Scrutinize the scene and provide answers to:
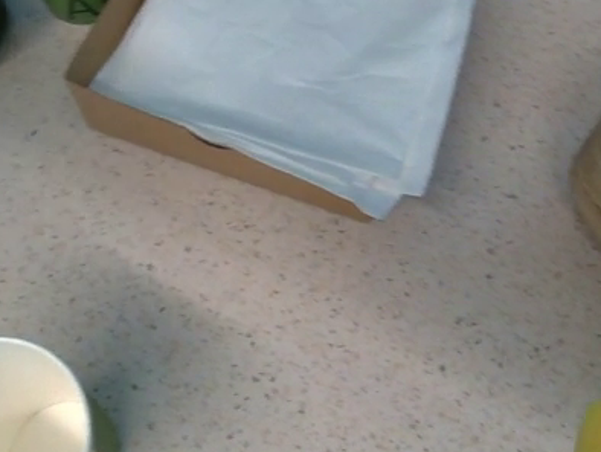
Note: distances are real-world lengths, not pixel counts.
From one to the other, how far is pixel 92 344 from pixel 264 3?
258mm

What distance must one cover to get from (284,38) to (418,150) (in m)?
0.133

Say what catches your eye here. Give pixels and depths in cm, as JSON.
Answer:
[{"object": "cup", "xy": [9, 448], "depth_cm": 33.0}]

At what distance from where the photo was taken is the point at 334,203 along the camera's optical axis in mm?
382

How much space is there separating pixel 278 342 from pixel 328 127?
5.24 inches

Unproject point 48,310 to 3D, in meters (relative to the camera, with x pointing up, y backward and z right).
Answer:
(-0.052, -0.363, -0.156)

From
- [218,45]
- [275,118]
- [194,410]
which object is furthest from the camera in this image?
[218,45]

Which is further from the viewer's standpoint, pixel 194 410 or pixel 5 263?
pixel 5 263

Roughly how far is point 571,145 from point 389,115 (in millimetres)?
154

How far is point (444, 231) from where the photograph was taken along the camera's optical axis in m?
0.396

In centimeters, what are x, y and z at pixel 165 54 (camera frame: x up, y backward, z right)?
(11.7, -40.0, -9.2)

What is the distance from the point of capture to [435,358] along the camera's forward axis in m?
0.362

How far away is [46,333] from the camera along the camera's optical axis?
357 millimetres

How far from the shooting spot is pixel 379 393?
1.156 feet

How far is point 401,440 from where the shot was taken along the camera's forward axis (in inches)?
13.49

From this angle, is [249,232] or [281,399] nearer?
[281,399]

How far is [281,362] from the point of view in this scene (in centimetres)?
35.7

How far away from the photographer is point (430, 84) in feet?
1.179
